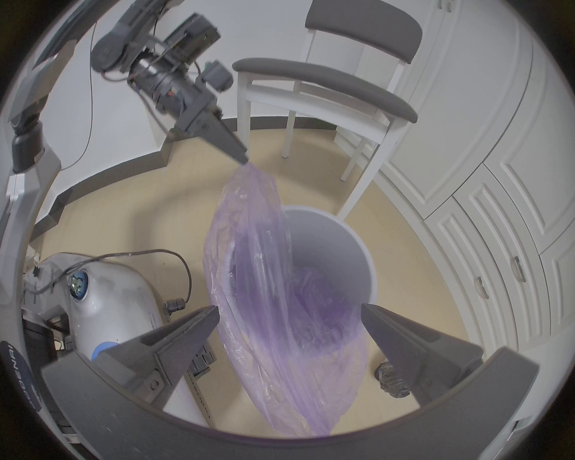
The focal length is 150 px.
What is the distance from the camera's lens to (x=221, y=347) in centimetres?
31.1

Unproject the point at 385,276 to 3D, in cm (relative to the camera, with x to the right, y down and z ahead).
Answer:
(34.9, 16.4, 49.0)

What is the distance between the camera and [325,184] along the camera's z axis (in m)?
0.70

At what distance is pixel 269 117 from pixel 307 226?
0.98m

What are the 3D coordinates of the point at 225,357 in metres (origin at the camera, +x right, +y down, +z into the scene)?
(-0.153, 0.310, 0.297)

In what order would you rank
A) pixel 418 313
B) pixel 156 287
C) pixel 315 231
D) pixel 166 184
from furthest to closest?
1. pixel 166 184
2. pixel 418 313
3. pixel 156 287
4. pixel 315 231

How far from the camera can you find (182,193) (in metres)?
0.55

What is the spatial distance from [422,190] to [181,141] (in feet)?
4.38

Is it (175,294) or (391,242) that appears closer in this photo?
(175,294)

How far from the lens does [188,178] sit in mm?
598

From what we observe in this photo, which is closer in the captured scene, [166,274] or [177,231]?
[166,274]

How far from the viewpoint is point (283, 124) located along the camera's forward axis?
0.98 meters

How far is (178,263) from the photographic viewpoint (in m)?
0.40

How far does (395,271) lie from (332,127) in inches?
46.48

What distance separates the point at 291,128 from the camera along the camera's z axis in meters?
0.65

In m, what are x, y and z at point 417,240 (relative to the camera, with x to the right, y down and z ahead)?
(0.631, 0.051, 0.619)

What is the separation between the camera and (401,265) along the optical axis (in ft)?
1.72

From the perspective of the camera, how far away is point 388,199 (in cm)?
74.7

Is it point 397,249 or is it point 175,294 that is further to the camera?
point 397,249

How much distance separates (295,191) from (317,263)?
15.09 inches

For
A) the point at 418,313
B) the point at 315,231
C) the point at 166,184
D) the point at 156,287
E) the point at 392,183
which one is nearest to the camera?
the point at 315,231

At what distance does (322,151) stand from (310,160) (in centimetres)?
17.2

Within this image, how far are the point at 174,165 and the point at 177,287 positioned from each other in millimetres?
607
